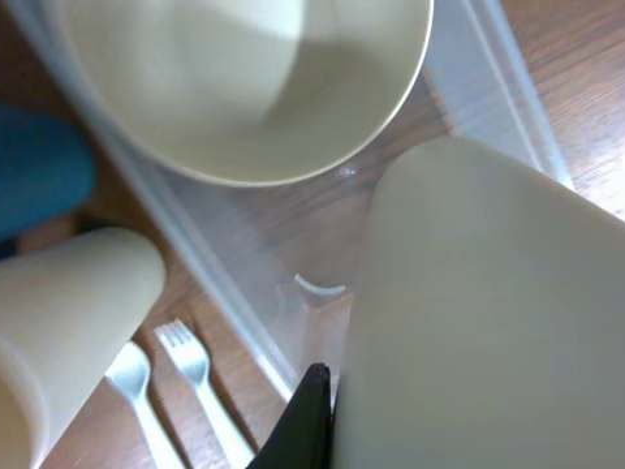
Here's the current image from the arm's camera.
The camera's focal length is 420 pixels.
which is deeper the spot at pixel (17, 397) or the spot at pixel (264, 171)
the spot at pixel (264, 171)
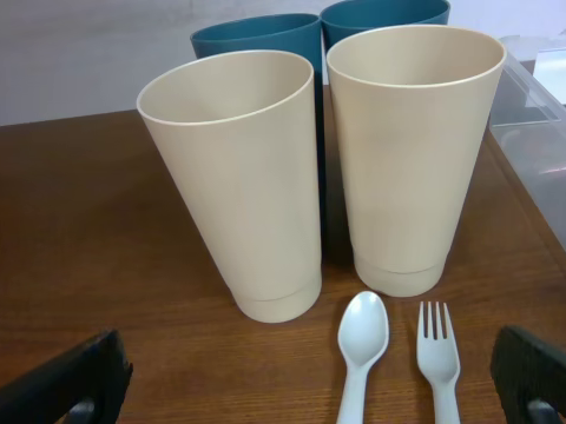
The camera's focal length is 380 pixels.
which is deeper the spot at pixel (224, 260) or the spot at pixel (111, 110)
the spot at pixel (111, 110)
